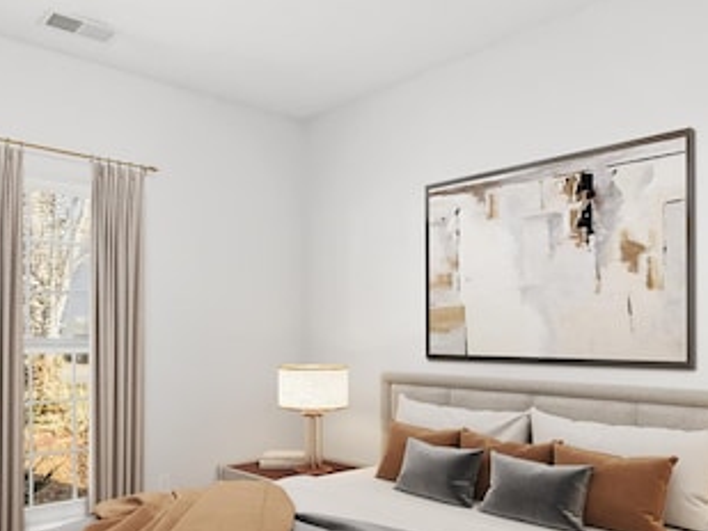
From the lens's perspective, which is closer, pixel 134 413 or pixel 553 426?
pixel 553 426

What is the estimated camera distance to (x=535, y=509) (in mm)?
2633

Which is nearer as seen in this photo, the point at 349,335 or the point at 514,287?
the point at 514,287

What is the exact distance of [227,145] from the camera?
4612 millimetres

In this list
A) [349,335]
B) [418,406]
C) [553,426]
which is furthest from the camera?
[349,335]

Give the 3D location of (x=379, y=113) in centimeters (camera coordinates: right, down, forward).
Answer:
(15, -95, 452)

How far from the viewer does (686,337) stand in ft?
9.96

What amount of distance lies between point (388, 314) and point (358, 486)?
1.31m

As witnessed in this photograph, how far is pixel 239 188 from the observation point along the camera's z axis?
464cm

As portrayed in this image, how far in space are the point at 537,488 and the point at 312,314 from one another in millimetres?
2463

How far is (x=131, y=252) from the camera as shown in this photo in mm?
3991

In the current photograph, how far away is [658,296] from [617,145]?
2.38 ft

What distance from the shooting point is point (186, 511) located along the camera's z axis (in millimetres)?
2186

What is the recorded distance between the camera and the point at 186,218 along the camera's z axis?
4.33 meters

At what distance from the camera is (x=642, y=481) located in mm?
2579

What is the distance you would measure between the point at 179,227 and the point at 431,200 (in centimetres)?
155

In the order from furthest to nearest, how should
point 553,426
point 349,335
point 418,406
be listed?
point 349,335 > point 418,406 > point 553,426

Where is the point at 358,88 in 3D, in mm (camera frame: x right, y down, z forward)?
(18, -1097, 4504)

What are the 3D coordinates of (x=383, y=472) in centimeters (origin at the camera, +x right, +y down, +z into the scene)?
(15, 106, 343)

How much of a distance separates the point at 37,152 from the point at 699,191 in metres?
3.26

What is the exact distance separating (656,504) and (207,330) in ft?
9.15

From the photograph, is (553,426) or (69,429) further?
(69,429)

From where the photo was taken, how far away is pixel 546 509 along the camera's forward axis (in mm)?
2610
